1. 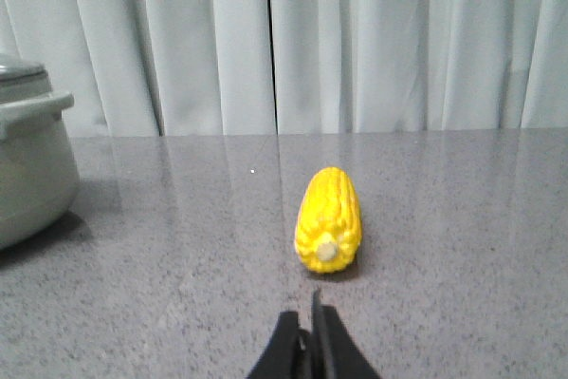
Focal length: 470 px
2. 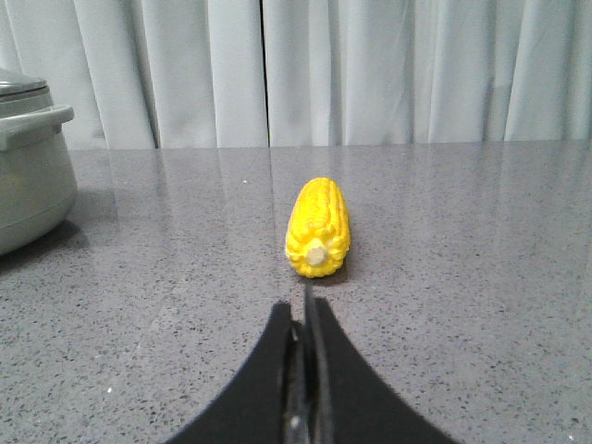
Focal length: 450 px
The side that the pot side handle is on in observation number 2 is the left.
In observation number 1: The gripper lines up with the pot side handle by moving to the left.
